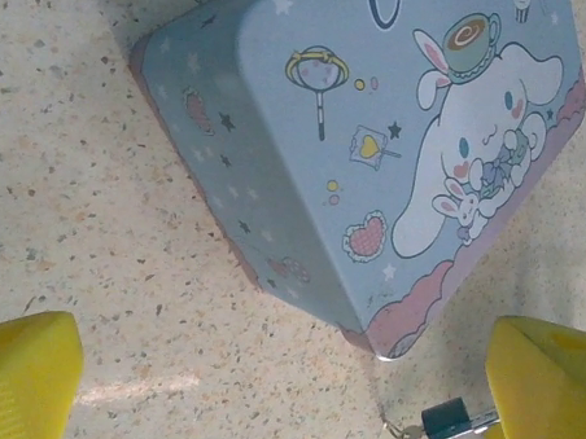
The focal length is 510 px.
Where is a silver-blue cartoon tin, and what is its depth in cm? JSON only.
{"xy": [406, 104], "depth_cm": 16.3}
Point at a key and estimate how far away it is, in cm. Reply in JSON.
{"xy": [415, 433], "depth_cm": 30.2}
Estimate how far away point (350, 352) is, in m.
0.268
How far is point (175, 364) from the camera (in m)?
0.205
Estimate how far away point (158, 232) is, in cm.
19.5
